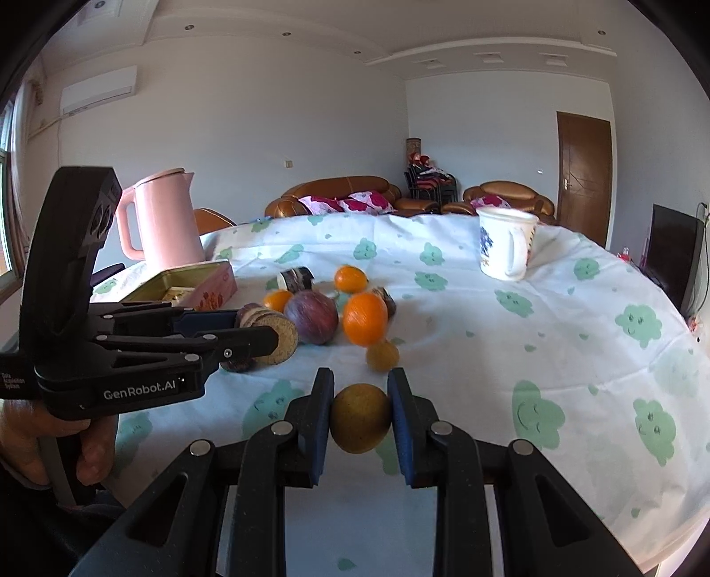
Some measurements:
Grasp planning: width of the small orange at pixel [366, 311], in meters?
Approximately 0.039 meters
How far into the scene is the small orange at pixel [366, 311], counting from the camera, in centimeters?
Approximately 22.9 centimeters
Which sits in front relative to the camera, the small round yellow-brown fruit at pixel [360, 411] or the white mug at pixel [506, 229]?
The small round yellow-brown fruit
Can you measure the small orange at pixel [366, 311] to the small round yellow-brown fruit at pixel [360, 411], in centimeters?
Approximately 13.8 centimeters
